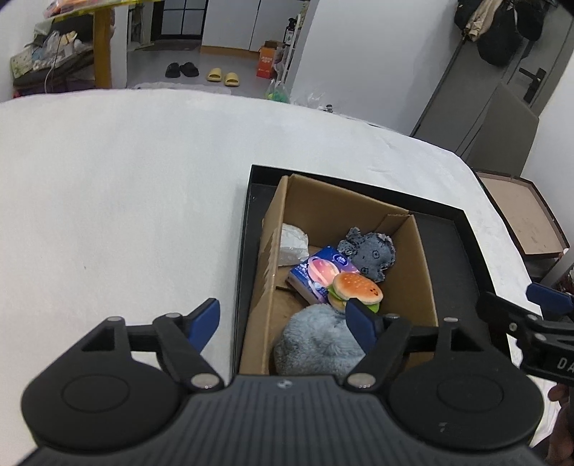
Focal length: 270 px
depth at pixel (289, 167) ... 17 inches
z offset pixel (411, 100) from pixel (150, 245) ... 45 inches
far object pixel (125, 232) vs pixel (270, 427) ... pixel (125, 232)
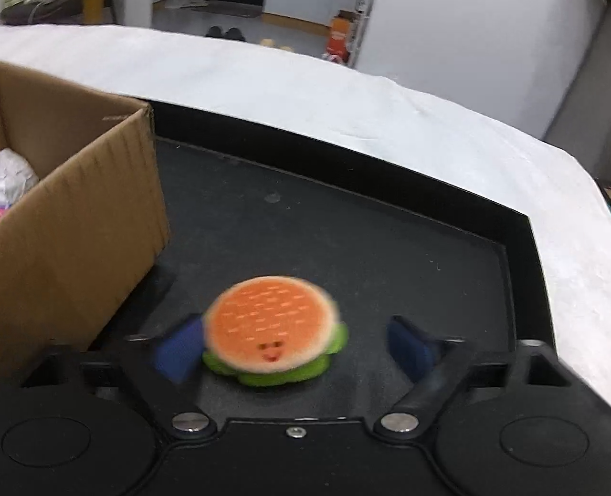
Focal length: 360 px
depth at pixel (314, 340) ... 5 inches
z offset pixel (566, 69) from pixel (513, 139) ... 23 inches
far object pixel (550, 222) vs pixel (98, 285) ... pixel (550, 222)
